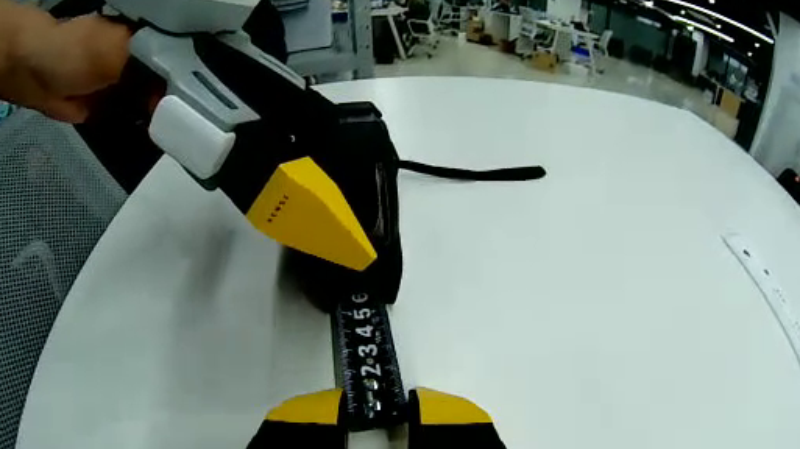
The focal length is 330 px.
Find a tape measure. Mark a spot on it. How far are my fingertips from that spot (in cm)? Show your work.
Where the fingertips would meet: at (390, 379), depth ≈ 12.5 cm
Tape measure: at (367, 368), depth ≈ 11.8 cm
Ahead = object depth - fingertip depth = 11.8 - 12.5 = -0.7 cm
Right of the fingertips ≈ -0.9 cm
Down from the fingertips ≈ -0.8 cm
Total distance = sqrt(ahead^2 + right^2 + down^2) = sqrt((-0.7)^2 + (-0.9)^2 + (-0.8)^2) = 1.4 cm
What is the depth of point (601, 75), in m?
3.411
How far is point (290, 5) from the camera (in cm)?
82.6
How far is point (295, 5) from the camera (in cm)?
83.2
